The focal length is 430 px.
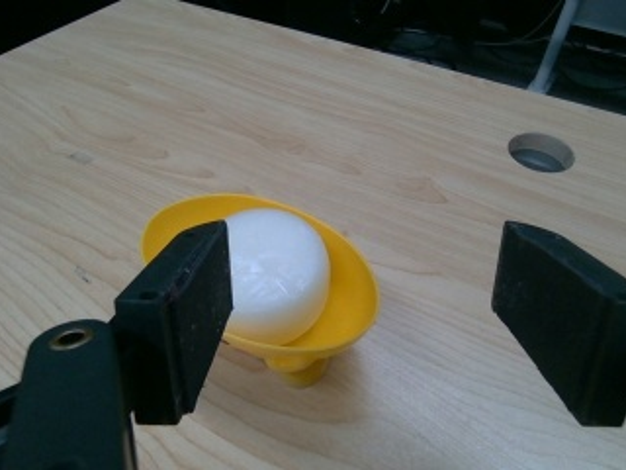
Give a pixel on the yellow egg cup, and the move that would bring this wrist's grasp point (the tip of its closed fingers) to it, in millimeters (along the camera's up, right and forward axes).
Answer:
(351, 294), offset (-22, 5, 91)

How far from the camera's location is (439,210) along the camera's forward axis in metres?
0.294

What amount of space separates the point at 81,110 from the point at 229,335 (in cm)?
32.4

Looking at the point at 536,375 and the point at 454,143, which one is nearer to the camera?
the point at 536,375

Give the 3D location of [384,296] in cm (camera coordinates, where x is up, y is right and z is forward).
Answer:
(-3.6, 4.2, 25.1)

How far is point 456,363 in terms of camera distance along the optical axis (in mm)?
222

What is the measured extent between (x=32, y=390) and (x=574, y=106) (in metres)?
0.431

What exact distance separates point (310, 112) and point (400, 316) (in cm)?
21.2

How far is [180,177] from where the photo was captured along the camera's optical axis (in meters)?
0.330

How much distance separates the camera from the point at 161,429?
210 millimetres

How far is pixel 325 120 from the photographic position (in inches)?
14.52

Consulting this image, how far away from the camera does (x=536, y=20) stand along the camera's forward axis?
1.586 meters

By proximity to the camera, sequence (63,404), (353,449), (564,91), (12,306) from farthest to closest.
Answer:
1. (564,91)
2. (12,306)
3. (353,449)
4. (63,404)

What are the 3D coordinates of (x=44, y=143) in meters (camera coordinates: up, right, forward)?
(0.078, -0.229, 0.368)

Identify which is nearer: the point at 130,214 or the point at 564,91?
the point at 130,214

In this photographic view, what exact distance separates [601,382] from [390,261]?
19.9 cm

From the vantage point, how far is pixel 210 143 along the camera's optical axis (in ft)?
1.165

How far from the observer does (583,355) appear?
7.1 cm

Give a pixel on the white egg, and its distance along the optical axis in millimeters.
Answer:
(280,269), 186 millimeters
